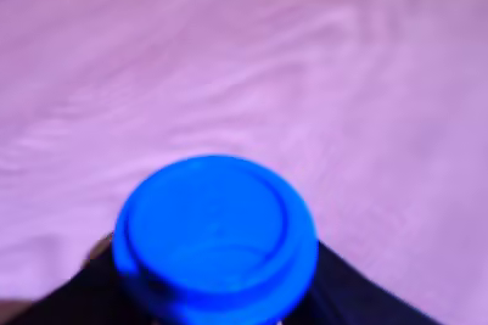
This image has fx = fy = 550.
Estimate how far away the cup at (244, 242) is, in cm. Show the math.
Actual size ≈ 3.0 cm
Opposite edges: (146, 310), (303, 202)
Size in pixels = sqrt((303 - 146)^2 + (310 - 202)^2) = 191 px
Distance = focal length * actual size / size in pixels = 550 * 3.0 / 191 = 8.6 cm
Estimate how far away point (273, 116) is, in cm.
22.1
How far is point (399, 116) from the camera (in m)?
0.229
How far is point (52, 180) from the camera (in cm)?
19.0
